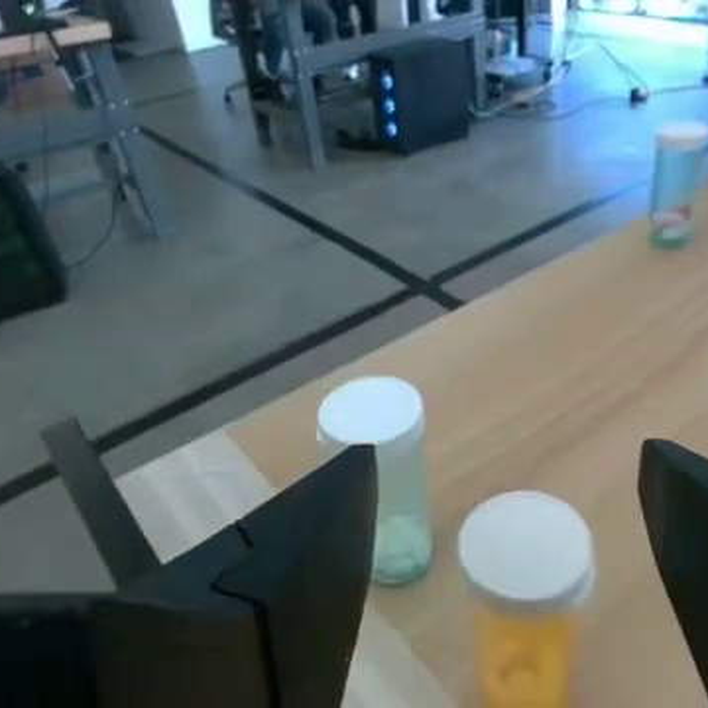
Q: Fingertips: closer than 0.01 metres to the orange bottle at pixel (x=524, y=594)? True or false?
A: False
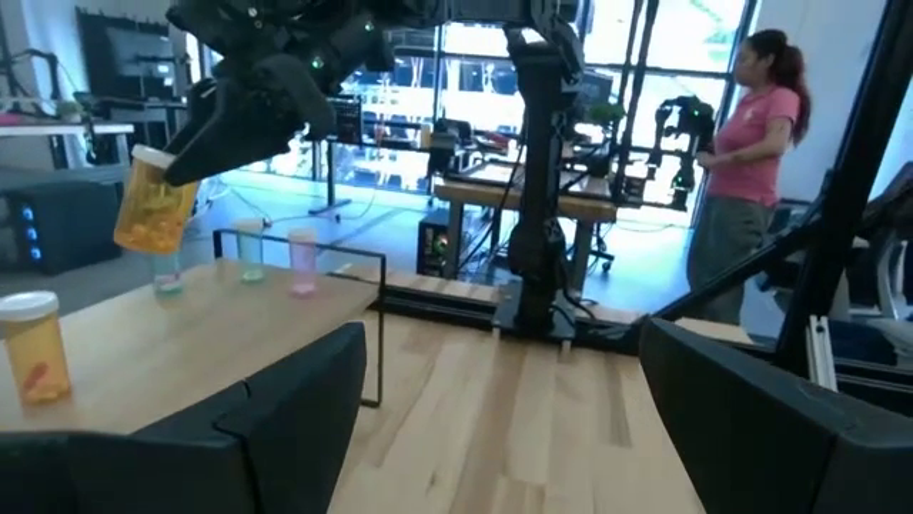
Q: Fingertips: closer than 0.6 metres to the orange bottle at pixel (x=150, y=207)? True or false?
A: True
